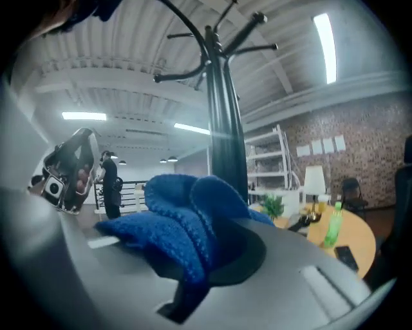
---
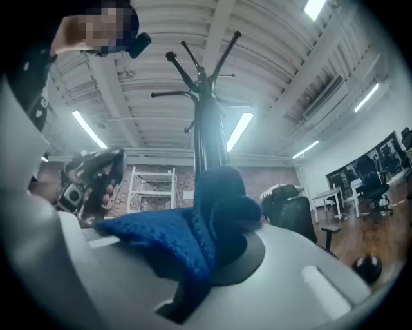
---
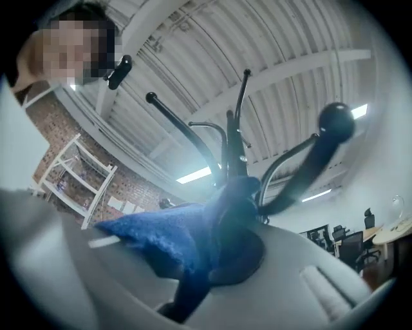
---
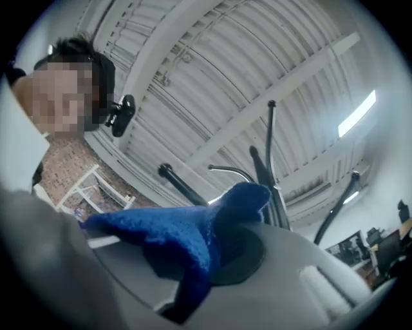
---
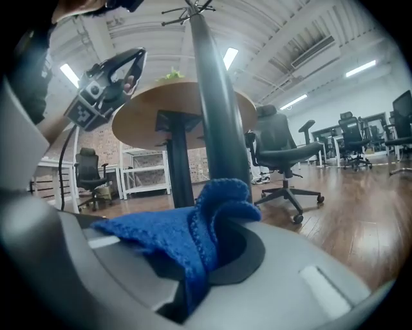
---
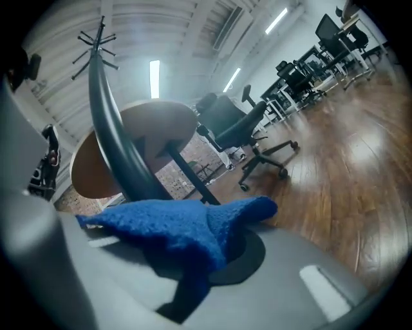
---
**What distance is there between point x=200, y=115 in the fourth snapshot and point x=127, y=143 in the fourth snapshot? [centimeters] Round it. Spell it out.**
two hundred twelve centimetres

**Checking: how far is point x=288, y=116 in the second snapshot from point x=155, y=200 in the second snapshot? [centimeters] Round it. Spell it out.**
four hundred thirty centimetres

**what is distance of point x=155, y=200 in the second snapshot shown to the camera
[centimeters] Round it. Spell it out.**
two hundred thirty-five centimetres

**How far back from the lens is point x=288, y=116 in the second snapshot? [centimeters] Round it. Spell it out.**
two hundred six centimetres

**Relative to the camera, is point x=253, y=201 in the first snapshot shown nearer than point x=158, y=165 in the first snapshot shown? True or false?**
true

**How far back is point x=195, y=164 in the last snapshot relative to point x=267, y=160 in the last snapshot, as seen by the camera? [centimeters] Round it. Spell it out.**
two hundred fourteen centimetres

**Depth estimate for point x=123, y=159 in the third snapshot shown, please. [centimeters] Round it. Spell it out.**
two hundred one centimetres

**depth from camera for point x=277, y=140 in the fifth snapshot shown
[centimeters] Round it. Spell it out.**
one hundred centimetres

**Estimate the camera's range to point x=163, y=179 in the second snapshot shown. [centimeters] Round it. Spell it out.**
two hundred fifty-three centimetres

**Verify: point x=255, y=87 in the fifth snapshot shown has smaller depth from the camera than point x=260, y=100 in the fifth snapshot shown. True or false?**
true

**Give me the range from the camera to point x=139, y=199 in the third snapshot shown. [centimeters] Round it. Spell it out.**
two hundred nine centimetres

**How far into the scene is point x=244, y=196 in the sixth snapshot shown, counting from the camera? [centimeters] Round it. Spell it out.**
seventy-nine centimetres

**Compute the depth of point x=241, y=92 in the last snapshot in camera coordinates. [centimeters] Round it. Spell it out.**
four hundred twenty-nine centimetres

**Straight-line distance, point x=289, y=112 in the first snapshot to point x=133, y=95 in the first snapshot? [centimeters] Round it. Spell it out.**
three hundred eighty-eight centimetres

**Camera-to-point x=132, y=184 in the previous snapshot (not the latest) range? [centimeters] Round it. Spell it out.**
two hundred nineteen centimetres

